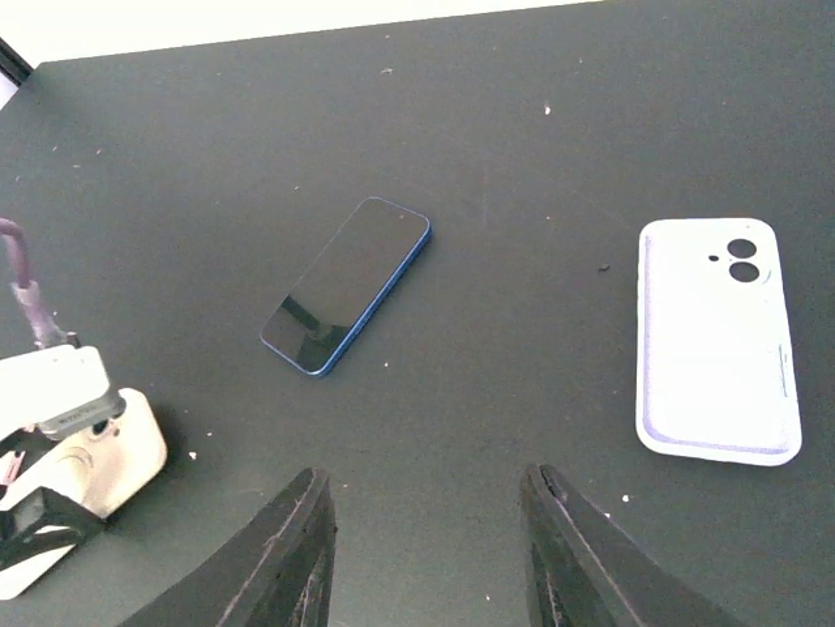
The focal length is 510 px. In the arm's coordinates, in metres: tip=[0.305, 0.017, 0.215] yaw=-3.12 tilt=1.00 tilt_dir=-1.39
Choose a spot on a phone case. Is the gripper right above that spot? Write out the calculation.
Phone case: at (718, 395)
Spot straight below the gripper: (523, 569)
Offset right in the image ≈ 0.115 m
Offset up in the image ≈ 0.083 m
Image right, in the arm's axes = (cos(yaw), sin(yaw)) = (cos(-3.12), sin(-3.12)) = (-1.000, -0.022)
Image up, in the arm's axes = (-sin(yaw), cos(yaw)) = (0.022, -1.000)
Move = offset right × image right + offset up × image up = 0.115 × (-1.000, -0.022) + 0.083 × (0.022, -1.000) = (-0.113, -0.086) m
Target = tip + move = (0.305, 0.017) + (-0.113, -0.086) = (0.192, -0.069) m
Distance to move = √((-0.113)² + (-0.086)²) = 0.142 m
Lined up (within 0.02 m)? 0.142 ≥ 0.02, so no
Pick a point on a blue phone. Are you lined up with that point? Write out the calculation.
Blue phone: at (317, 320)
Spot straight below the gripper: (523, 569)
Offset right in the image ≈ -0.133 m
Offset up in the image ≈ 0.168 m
Image right, in the arm's axes = (cos(yaw), sin(yaw)) = (cos(-3.12), sin(-3.12)) = (-1.000, -0.022)
Image up, in the arm's axes = (-sin(yaw), cos(yaw)) = (0.022, -1.000)
Move = offset right × image right + offset up × image up = -0.133 × (-1.000, -0.022) + 0.168 × (0.022, -1.000) = (0.137, -0.165) m
Target = tip + move = (0.305, 0.017) + (0.137, -0.165) = (0.442, -0.148) m
Distance to move = √(0.137² + (-0.165)²) = 0.214 m
Lined up (within 0.02 m)? 0.214 ≥ 0.02, so no
